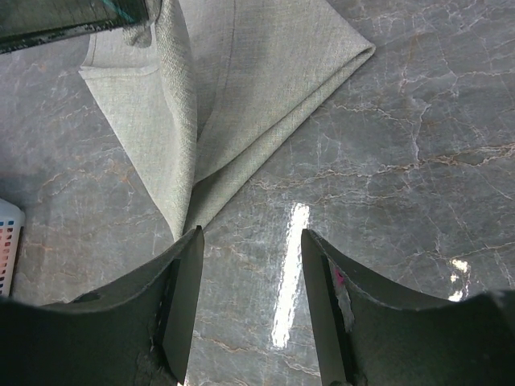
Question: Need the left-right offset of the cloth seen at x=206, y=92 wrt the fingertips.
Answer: 0.045 meters left

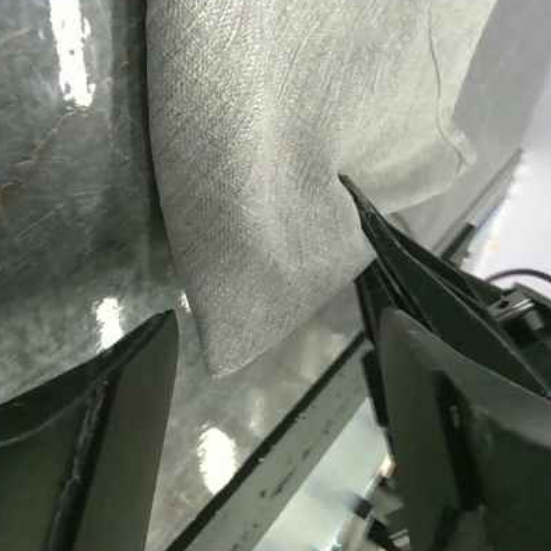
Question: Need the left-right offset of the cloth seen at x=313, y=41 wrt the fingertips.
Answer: 0.012 meters right

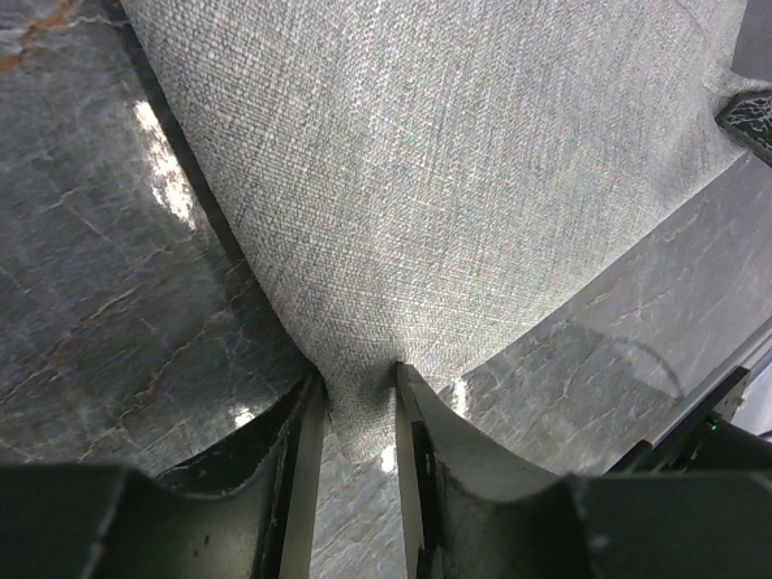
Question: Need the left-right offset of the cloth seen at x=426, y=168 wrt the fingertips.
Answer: 0.019 meters right

